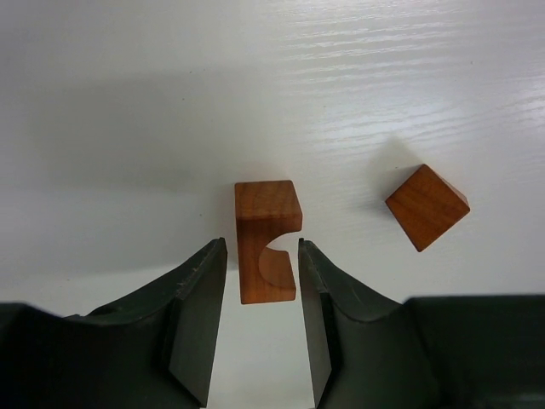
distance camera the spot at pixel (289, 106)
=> Close to 14.8 centimetres.
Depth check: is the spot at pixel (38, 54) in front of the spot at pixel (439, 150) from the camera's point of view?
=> yep
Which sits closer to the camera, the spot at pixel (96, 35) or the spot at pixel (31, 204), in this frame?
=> Looks like the spot at pixel (96, 35).
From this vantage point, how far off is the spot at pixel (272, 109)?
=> Somewhere near 14.8 centimetres.
